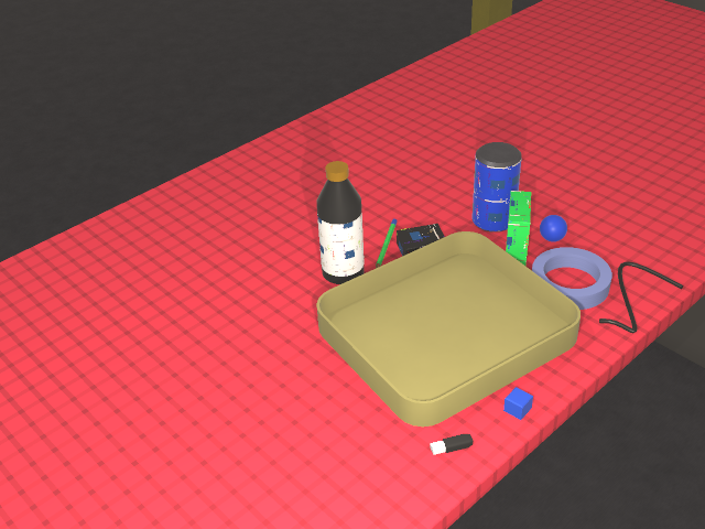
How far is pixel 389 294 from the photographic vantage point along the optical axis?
3.968 ft

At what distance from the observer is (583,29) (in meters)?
1.866

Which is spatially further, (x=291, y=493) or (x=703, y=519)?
(x=703, y=519)

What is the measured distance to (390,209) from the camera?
4.506 ft

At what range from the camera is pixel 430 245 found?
123.2 cm

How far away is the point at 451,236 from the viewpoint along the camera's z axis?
4.092ft

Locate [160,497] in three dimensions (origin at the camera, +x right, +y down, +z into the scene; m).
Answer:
(-0.212, 0.256, 0.963)

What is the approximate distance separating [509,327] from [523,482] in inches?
42.28

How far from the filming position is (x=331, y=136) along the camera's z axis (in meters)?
1.559

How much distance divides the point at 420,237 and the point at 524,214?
15.7 cm

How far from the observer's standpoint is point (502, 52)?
1.794 meters

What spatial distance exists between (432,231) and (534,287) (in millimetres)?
180

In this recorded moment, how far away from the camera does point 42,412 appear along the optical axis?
3.505 feet

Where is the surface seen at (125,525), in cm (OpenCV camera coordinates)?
(-24.4, 27.9, 93.7)

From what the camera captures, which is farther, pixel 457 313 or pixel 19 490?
pixel 457 313

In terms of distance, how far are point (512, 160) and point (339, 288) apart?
0.313 metres

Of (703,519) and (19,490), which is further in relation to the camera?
(703,519)

